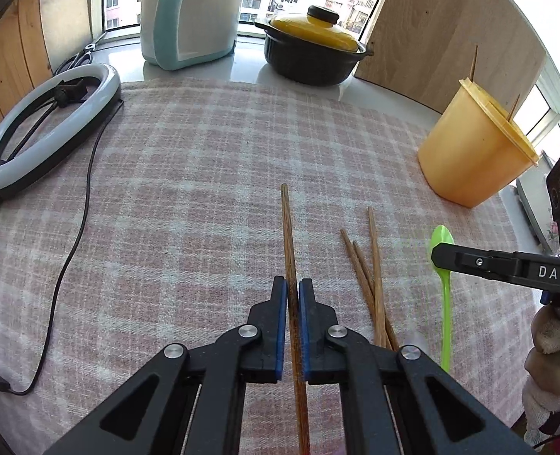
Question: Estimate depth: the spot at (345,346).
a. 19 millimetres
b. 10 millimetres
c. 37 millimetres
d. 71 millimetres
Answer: d

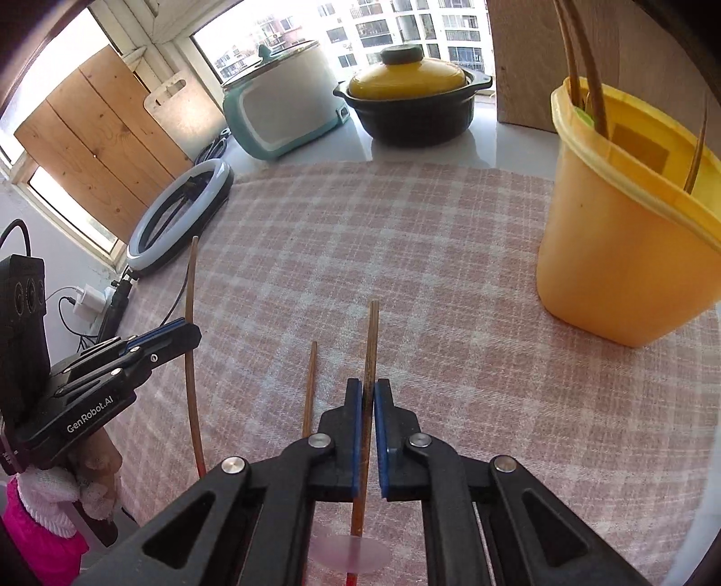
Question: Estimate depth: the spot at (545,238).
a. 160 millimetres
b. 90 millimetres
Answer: a

